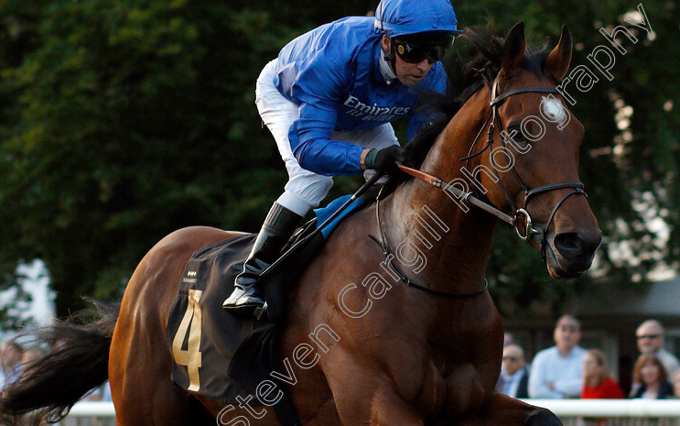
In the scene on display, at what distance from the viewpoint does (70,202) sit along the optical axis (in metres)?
20.5

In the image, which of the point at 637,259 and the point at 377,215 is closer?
the point at 377,215

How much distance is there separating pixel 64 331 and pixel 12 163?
34.8ft

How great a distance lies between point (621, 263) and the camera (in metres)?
23.9

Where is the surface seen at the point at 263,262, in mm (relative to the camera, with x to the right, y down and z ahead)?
(-315, 202, 7854)

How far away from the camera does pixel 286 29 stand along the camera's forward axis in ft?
64.1

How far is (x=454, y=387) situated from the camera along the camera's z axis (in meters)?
6.77

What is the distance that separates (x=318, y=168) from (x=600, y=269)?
1709 cm

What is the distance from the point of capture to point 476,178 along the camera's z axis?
21.6ft

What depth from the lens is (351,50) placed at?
7.41 m

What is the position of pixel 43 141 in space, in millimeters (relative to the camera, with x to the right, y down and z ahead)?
(-3099, -746, 20050)

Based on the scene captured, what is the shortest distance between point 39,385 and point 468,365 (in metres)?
3.91

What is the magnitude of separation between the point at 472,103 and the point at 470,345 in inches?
34.3

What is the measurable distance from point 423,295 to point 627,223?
1721 centimetres

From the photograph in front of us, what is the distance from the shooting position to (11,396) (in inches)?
405

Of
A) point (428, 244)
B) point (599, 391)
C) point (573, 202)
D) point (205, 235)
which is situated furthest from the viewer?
point (599, 391)

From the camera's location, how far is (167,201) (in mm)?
20074

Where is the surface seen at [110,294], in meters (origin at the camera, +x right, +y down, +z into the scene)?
(-2.41, 0.85, 20.10)

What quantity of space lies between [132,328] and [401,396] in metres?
2.87

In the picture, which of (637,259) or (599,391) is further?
(637,259)

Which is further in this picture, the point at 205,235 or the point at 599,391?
the point at 599,391

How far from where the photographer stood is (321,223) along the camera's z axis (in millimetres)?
7739

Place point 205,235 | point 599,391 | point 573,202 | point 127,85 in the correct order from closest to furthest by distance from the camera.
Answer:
point 573,202, point 205,235, point 599,391, point 127,85
